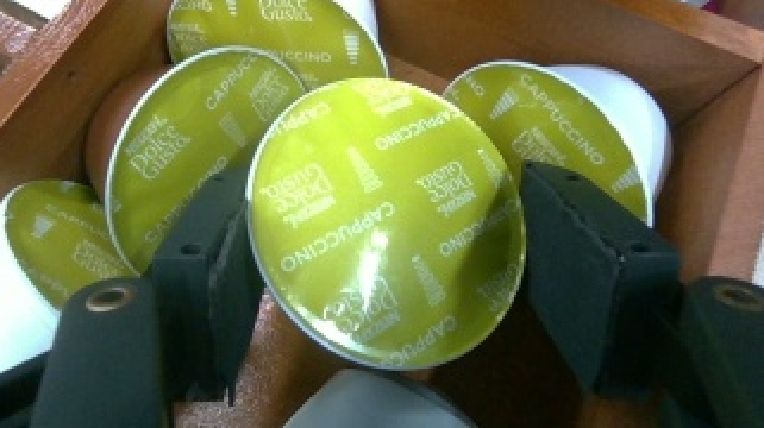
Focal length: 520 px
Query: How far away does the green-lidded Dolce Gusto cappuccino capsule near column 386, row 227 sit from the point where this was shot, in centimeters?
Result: In this image, the depth of the green-lidded Dolce Gusto cappuccino capsule near column 386, row 227 is roughly 8.3 cm.
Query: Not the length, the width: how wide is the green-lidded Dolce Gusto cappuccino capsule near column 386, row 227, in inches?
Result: A gripper closing on the green-lidded Dolce Gusto cappuccino capsule near column 386, row 227 needs an opening of about 1.9 in.
